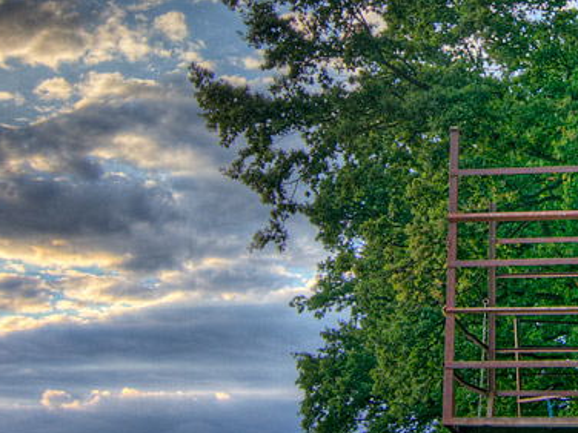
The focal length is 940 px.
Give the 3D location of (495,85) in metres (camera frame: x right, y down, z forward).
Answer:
(3.79, -2.42, 16.88)

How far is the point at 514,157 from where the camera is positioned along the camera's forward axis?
16.3 m

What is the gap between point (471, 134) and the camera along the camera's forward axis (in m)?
16.5

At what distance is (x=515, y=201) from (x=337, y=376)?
7680 millimetres

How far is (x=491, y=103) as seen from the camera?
54.4 feet

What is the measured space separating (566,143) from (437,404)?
7.13 metres

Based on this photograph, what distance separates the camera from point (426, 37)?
62.3ft

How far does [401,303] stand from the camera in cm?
1774

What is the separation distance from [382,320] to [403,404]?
6.73ft

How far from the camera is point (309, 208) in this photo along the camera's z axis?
67.6ft

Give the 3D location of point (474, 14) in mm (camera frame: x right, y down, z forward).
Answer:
(3449, -3800, 17184)

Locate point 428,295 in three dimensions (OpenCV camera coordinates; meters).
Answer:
(2.49, 1.42, 16.73)

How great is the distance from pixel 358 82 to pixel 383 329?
16.7 ft

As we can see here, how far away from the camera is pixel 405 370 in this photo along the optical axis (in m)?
17.8

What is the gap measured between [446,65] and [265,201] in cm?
515

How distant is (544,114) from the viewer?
52.2 feet

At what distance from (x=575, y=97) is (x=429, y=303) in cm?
467

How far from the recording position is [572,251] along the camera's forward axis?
16.4 metres
